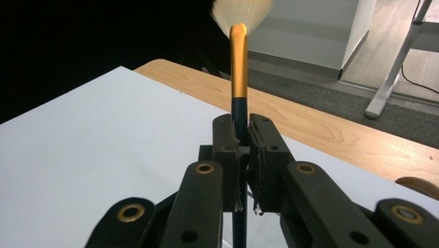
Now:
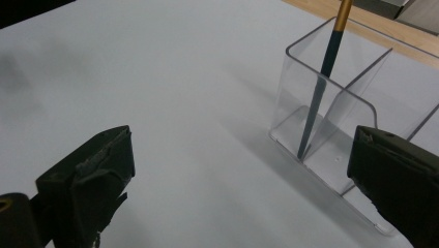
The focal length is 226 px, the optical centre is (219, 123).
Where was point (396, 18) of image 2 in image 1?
[339, 79]
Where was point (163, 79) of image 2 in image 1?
[70, 233]
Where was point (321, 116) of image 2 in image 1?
out of view
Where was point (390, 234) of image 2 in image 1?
out of view
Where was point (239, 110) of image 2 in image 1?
out of view
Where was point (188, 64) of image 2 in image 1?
[106, 205]
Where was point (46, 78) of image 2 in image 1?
out of view
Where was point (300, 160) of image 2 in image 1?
out of view
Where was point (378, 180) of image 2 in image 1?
on the gripper
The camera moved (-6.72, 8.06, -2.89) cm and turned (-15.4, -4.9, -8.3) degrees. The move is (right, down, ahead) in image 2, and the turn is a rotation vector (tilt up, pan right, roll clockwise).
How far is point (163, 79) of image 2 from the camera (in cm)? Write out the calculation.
Same point in image 1: (70, 233)
Lens distortion: small
Corrected for the turn = (70, 233) rotated by (15.4, 4.9, 8.3) degrees = (97, 144)
Disparity in x = 97 - 163 = -66 px
Pixels from centre = 97 - 219 = -122 px
Depth = (focal length * move right - pixels from centre * move ahead) / disparity = (226 * (-6.72) - (-122) * (-2.89)) / (-66) = (-1518.72 - 352.58) / (-66) = -1871.3 / (-66) = 28.4 cm
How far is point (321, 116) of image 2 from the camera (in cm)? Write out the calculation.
Same point in image 1: out of view, so can't triangulate
Depth ≈ 15.0 cm
